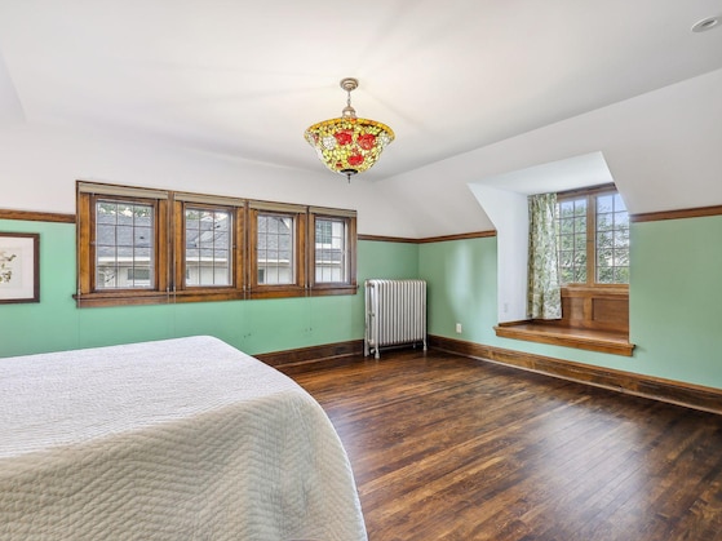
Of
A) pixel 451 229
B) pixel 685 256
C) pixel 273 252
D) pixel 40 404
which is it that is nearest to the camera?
pixel 40 404

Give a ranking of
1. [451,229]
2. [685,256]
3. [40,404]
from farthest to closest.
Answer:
[451,229] → [685,256] → [40,404]

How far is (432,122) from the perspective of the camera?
118 inches

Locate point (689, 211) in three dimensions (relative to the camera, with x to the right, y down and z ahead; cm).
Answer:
(275, -50, 325)

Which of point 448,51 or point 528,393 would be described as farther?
point 528,393

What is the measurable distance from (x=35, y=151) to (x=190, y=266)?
154cm

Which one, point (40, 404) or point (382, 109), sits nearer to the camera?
point (40, 404)

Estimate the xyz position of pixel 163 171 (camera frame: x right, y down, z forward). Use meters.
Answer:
(-1.91, -0.96, 3.45)

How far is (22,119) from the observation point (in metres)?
2.71

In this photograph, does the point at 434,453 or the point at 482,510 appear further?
the point at 434,453

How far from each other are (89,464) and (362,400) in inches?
95.5

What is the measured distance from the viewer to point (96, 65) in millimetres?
2061

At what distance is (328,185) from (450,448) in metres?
3.27

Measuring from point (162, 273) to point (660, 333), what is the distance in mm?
4614

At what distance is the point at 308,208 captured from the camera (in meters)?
4.44

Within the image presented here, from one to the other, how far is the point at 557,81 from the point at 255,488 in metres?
2.77

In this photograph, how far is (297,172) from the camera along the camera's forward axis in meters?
4.29

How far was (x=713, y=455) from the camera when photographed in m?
2.37

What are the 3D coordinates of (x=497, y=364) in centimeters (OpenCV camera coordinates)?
(164, 114, 454)

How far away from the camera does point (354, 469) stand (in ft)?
6.96

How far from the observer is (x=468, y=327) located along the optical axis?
494 cm

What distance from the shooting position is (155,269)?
348cm

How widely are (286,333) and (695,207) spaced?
13.2 ft
